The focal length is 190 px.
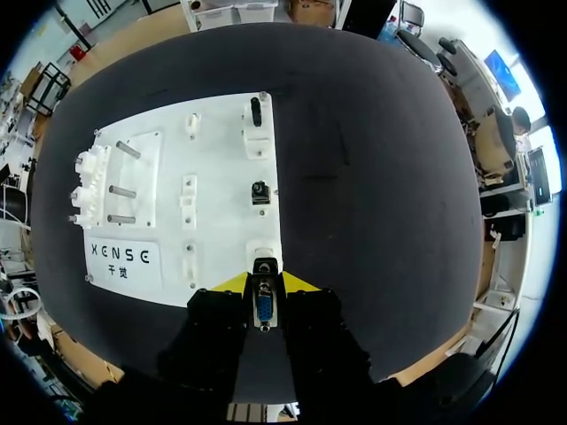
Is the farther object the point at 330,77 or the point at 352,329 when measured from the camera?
the point at 330,77

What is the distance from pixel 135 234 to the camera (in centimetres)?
17.8

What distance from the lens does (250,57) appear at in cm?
21.9

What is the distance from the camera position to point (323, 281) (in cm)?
19.0

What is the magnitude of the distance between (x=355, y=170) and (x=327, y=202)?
55 mm

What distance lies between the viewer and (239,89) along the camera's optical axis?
21.1cm

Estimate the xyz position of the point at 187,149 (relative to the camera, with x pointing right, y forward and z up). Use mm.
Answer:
(-98, 192, 66)

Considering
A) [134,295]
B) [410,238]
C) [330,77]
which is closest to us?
[134,295]

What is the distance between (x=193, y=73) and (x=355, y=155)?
0.261 m

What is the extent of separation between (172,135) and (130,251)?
0.495ft

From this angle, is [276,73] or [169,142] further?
[276,73]

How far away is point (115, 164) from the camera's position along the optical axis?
18.6 centimetres

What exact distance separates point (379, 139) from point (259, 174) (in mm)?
168

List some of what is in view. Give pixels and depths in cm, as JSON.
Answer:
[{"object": "multi-pin plug", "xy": [263, 306], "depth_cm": 9.5}, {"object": "board", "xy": [221, 158], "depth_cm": 19.2}, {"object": "USB connector", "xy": [256, 111], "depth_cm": 15.2}]

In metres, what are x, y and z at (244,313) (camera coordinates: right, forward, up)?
(-0.013, 0.076, -0.049)

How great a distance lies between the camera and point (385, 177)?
20.5cm

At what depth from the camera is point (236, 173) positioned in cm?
19.1

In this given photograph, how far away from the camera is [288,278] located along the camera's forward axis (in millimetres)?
98
